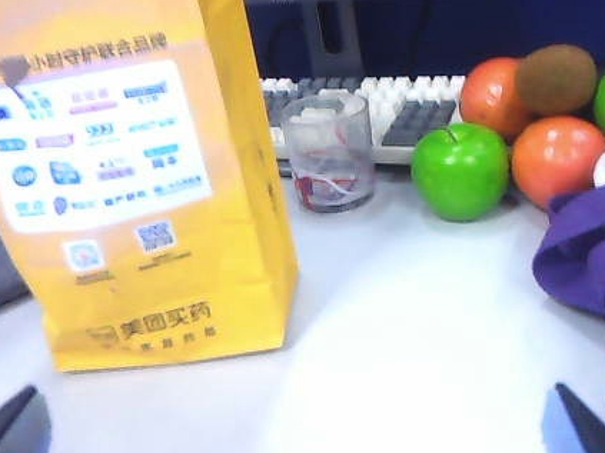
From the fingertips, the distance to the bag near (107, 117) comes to 282mm.
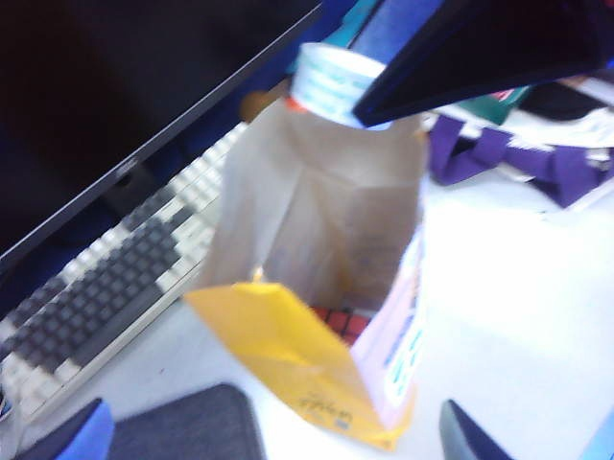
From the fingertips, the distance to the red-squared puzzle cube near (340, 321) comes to 330mm.
